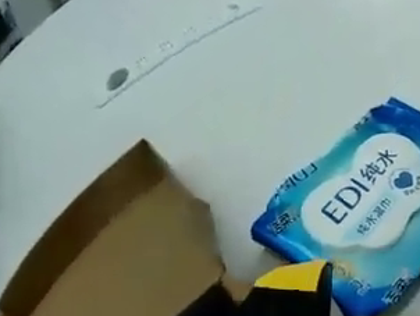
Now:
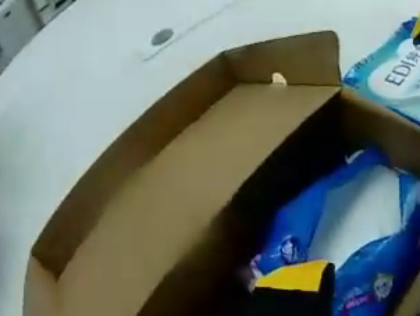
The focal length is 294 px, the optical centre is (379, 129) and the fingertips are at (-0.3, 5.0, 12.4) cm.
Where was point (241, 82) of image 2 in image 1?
[167, 176]
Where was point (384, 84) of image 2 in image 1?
[320, 217]
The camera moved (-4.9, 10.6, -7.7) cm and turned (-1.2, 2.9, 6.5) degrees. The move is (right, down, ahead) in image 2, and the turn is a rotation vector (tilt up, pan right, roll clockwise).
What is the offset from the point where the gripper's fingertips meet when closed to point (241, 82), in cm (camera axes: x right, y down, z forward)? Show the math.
In image 1: (167, 176)
Lens distortion: too large to triangulate
Depth by eye ≈ 27.1 cm
Right of the camera ≈ -14.0 cm
Down from the camera ≈ -4.7 cm
Offset = (right, down, depth) − fingertips = (-14.0, -4.7, 27.1) − (-0.3, 5.0, 12.4) = (-13.7, -9.7, 14.7) cm
Would the fingertips close on that exact spot? no
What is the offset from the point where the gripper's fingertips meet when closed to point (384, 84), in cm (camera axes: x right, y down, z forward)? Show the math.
In image 1: (320, 217)
Lens distortion: small
Corrected for the turn = (320, 217) rotated by (1.2, -2.9, -6.5) degrees = (315, 218)
Shift in y = 218 − 84 = 134 px
Pixels from centre = 218 − 129 = 89 px
Depth = (focal length × move down − pixels from centre × move ahead) ÷ shift = (294 × 10.6 − 89 × (-7.7)) ÷ 134 = (3116.4 − (-685.3)) ÷ 134 = 3801.7 ÷ 134 = 28.4 cm
Right of the camera = (x − centre x) × depth ÷ focal length = (384 − 379) × 28.4 ÷ 294 = 0.5 cm
Down from the camera = (y − centre y) × depth ÷ focal length = (84 − 129) × 28.4 ÷ 294 = -4.3 cm
Offset = (right, down, depth) − fingertips = (0.5, -4.3, 28.4) − (-0.3, 5.0, 12.4) = (0.8, -9.3, 16.0) cm
Would the fingertips close on that exact spot? no
